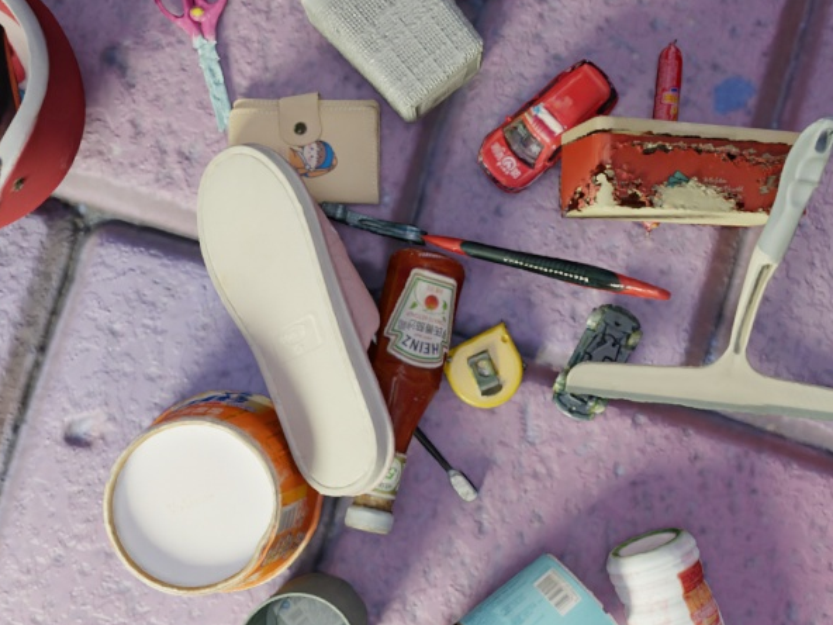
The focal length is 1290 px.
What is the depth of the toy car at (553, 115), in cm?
98.0
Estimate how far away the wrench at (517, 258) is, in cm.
93.1
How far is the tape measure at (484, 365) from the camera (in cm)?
96.9
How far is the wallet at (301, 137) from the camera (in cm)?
98.8
